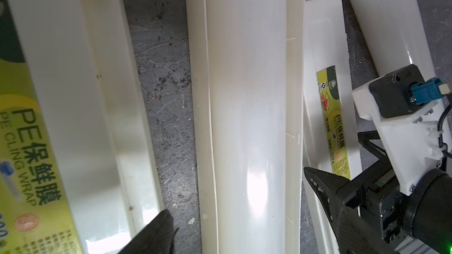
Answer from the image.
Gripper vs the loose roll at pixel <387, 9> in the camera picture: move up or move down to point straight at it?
up
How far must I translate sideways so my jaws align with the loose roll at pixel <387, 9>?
right 15.5 centimeters
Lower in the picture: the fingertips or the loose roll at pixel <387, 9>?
the fingertips
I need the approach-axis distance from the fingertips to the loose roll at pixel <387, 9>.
20.4 centimeters
